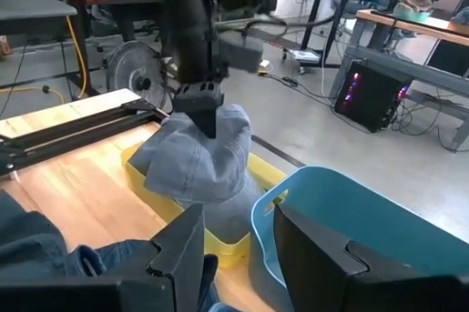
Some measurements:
how far ahead along the gripper direction is the blue bin at pixel (326, 196)
(in millimetres) Format: JSON
Answer: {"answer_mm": 305}
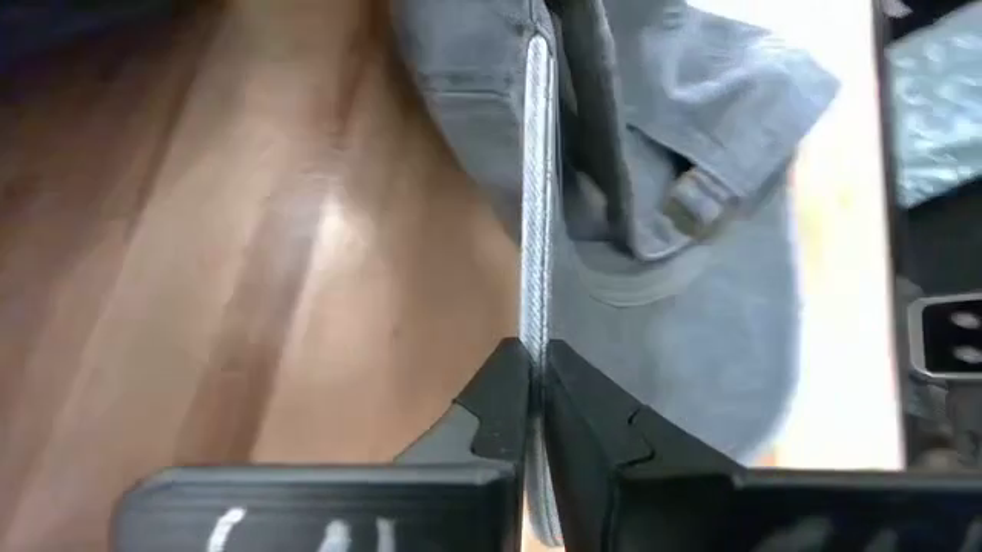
how far ahead along the gripper direction is the grey hat at pixel (660, 258)
(in millimetres) Format: JSON
Answer: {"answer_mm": 82}
